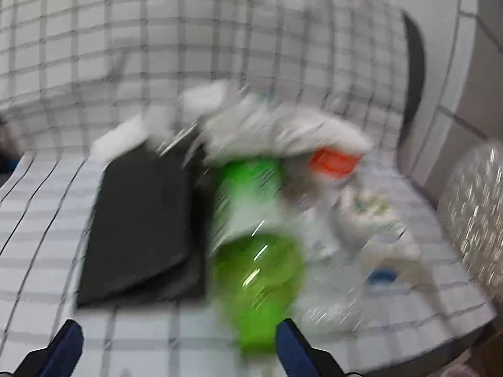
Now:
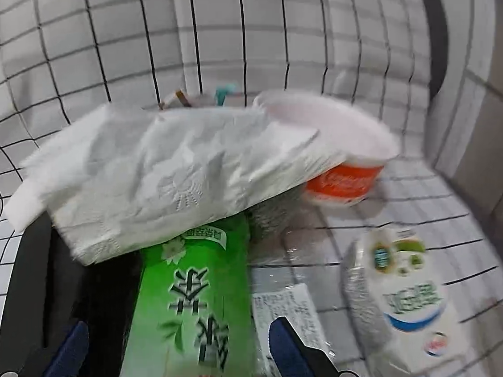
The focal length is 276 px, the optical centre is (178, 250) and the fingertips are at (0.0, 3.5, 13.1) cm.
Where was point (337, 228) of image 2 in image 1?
[328, 194]
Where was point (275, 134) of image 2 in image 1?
[299, 121]
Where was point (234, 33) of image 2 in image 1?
[270, 58]
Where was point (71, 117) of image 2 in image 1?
[151, 93]
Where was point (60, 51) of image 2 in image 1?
[155, 43]
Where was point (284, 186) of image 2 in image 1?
[305, 147]
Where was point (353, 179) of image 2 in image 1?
[341, 161]
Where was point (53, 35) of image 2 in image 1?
[152, 30]
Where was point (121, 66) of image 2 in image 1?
[195, 64]
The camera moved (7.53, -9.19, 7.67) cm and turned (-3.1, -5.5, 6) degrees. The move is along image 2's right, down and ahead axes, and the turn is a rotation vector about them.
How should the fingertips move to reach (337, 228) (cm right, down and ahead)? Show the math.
In image 1: (328, 194)
Lens distortion: too large to triangulate
Depth ≈ 21.3 cm
Right of the camera ≈ 14.0 cm
Down from the camera ≈ -1.9 cm
From the fingertips = (right, down, depth) − fingertips = (14.0, -1.9, 21.3) − (0.0, 3.5, 13.1) = (14.0, -5.4, 8.2) cm
Would the fingertips close on that exact spot? no
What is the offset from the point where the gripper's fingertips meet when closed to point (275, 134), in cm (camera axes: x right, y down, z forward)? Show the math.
In image 1: (299, 121)
Lens distortion: too large to triangulate
Depth ≈ 14.9 cm
Right of the camera ≈ 5.9 cm
Down from the camera ≈ -7.1 cm
From the fingertips = (right, down, depth) − fingertips = (5.9, -7.1, 14.9) − (0.0, 3.5, 13.1) = (5.9, -10.6, 1.8) cm
Would the fingertips close on that exact spot? no
